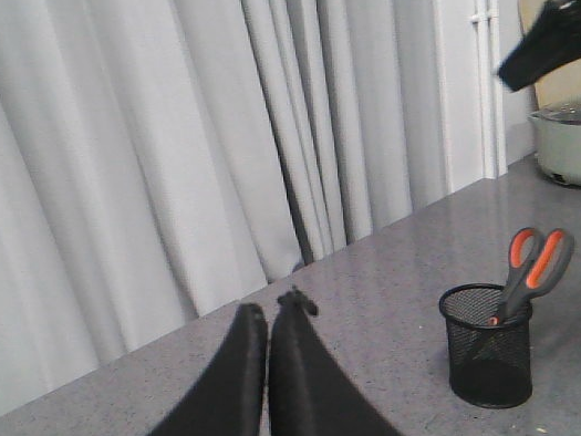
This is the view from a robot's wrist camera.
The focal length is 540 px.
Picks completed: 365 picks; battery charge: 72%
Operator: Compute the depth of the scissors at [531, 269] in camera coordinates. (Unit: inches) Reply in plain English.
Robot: I'd say 22.1 inches.
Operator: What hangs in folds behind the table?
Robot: A pale grey or white curtain hangs behind the table.
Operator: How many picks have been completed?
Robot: 365 picks have been completed.
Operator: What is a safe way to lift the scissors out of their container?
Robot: Grip the handles and pull straight up.
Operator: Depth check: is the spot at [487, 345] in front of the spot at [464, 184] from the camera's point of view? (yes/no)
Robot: Yes
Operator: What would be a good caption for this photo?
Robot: A black mesh pot with orange-handled scissors stands on a grey tabletop.
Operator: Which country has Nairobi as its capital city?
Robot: Nairobi is the capital of Kenya.
